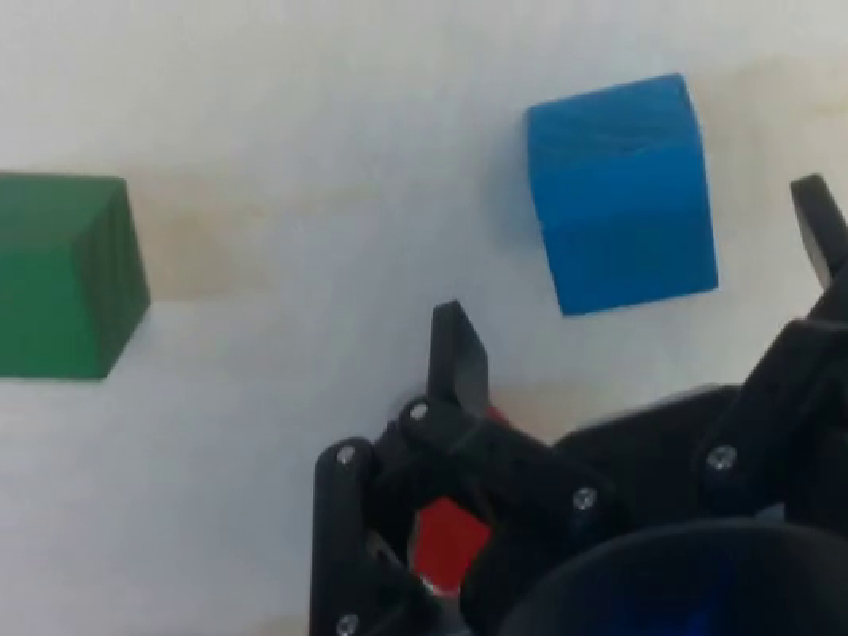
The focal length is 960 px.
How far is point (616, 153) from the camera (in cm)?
26.5
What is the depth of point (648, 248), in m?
0.277
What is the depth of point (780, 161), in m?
0.319
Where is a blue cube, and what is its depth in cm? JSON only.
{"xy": [616, 151], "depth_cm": 26.6}
